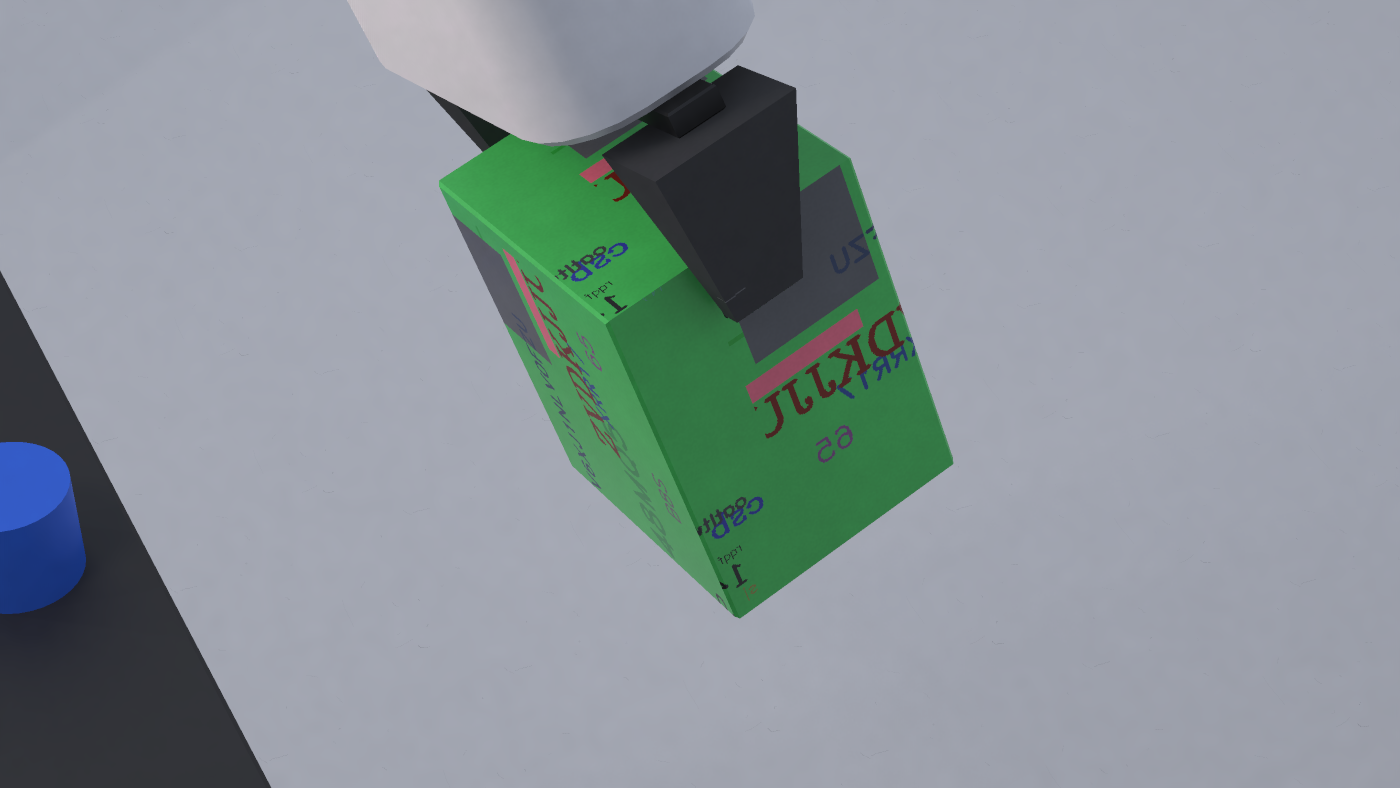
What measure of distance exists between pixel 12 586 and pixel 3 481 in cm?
3.8

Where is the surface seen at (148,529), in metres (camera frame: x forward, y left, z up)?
(2.350, 0.497, -0.122)

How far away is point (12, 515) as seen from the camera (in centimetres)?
91.9

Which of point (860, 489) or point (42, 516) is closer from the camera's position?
point (860, 489)

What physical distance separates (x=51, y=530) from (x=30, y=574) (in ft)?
0.061

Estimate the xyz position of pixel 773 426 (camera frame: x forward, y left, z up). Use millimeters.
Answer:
(585, -16, -7)

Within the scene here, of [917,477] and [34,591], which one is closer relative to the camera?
[917,477]

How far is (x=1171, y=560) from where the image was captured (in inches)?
91.95

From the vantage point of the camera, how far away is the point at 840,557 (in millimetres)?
2333

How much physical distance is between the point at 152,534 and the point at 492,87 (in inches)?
74.00

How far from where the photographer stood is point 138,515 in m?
2.363

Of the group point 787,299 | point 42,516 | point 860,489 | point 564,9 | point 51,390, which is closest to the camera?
point 564,9

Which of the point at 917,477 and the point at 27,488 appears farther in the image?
the point at 27,488

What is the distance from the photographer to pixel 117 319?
8.459ft

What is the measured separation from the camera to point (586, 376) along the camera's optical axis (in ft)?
1.936

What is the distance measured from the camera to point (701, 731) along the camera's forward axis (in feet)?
7.127

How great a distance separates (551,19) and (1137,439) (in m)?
2.004

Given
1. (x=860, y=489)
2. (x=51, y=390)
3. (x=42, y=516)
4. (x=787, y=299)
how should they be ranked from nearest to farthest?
(x=787, y=299), (x=860, y=489), (x=42, y=516), (x=51, y=390)

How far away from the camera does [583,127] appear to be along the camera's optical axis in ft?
1.711

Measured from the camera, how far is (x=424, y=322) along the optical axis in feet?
8.467

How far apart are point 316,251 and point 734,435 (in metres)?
2.131

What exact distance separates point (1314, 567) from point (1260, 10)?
938 mm

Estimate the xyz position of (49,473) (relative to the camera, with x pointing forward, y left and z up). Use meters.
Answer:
(0.936, 0.234, -0.029)
